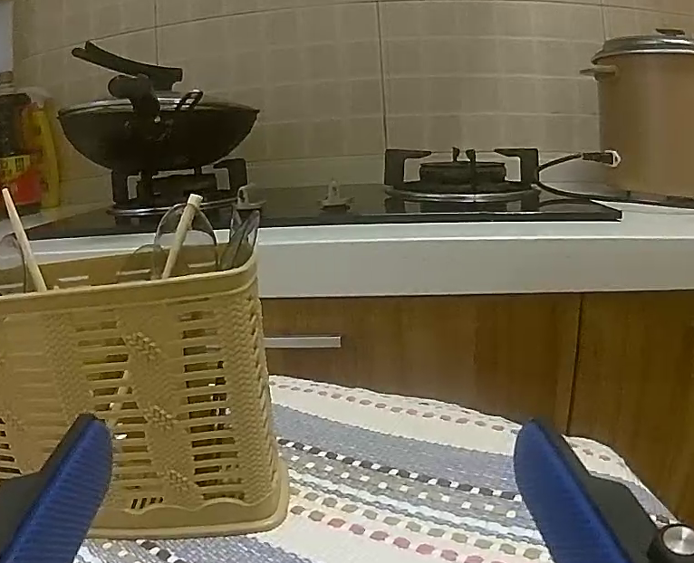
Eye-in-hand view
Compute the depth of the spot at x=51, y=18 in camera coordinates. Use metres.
1.012 m.
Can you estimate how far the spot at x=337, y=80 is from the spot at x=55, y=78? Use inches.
Approximately 24.5 in.
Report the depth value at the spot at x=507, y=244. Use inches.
Roughly 18.5 in.
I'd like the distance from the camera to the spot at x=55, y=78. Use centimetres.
It's about 104.6 cm away.
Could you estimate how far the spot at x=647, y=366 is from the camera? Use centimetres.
50.4 cm or so.
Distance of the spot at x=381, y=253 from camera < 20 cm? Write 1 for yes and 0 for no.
0
